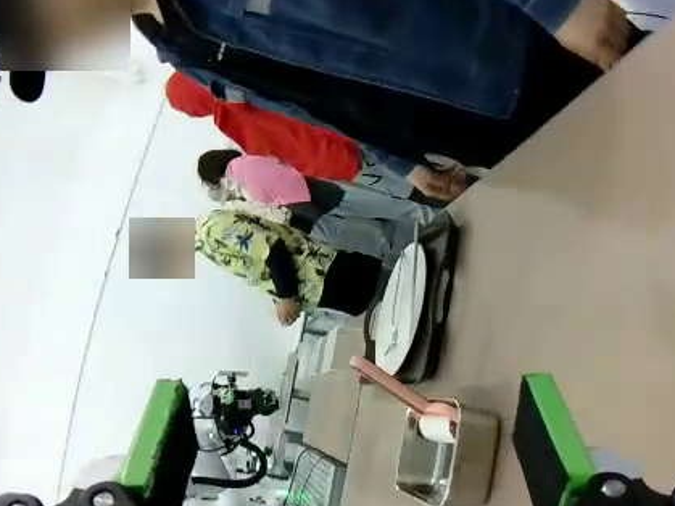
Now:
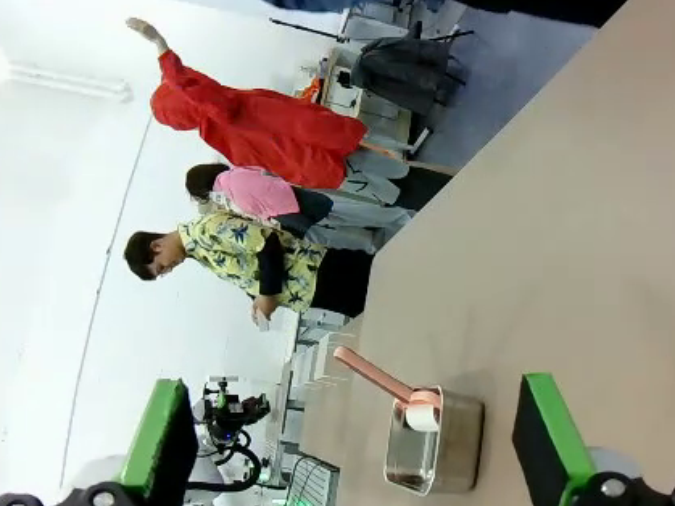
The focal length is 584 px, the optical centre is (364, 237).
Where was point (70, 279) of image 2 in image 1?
[77, 261]
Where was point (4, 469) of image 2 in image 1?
[5, 449]
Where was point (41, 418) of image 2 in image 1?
[44, 399]
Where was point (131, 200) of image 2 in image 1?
[141, 185]
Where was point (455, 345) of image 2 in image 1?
[472, 355]
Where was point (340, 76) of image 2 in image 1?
hidden
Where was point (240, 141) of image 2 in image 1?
[255, 130]
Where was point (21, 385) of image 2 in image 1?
[25, 366]
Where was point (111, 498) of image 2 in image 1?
on the gripper
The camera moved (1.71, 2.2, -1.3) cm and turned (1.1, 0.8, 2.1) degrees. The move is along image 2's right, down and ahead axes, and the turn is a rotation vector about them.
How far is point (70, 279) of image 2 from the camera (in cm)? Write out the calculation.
Same point in image 1: (77, 261)
Lens distortion: too large to triangulate
Depth ≈ 422.3 cm
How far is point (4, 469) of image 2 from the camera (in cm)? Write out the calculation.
Same point in image 1: (5, 449)
Lens distortion: too large to triangulate
Depth ≈ 373.6 cm
